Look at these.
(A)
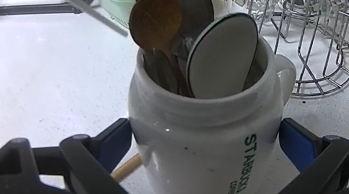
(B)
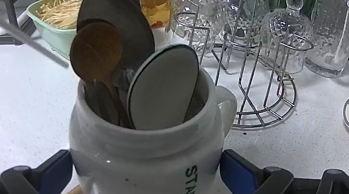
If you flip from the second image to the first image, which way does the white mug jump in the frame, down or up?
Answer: up
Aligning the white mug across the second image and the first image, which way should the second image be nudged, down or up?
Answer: up
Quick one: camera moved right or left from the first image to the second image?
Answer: right
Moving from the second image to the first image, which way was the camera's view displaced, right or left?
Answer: left
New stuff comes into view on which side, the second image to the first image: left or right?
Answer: left
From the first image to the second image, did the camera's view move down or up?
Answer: up
